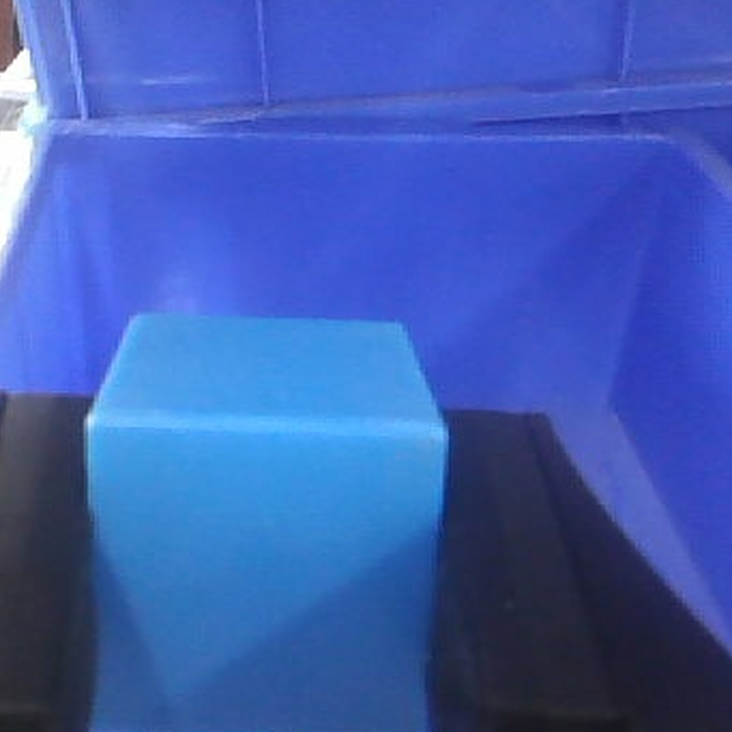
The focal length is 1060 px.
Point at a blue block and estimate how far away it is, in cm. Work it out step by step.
Pixel: (265, 454)
Edge pixels: (95, 521), (436, 534)
Apparent size = √((436 - 95)² + (534 - 521)²) = 341 px
Physical size ≈ 3.3 cm
Distance = focal length × physical size / apparent size = 1060 × 3.3 / 341 = 10.3 cm
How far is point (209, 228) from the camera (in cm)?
59.4
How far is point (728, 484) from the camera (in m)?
0.49
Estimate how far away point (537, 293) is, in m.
0.61
